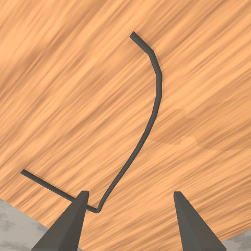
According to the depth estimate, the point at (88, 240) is 26.1 cm from the camera.
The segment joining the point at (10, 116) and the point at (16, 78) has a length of 4.4 cm.
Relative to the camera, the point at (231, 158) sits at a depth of 17.9 cm.
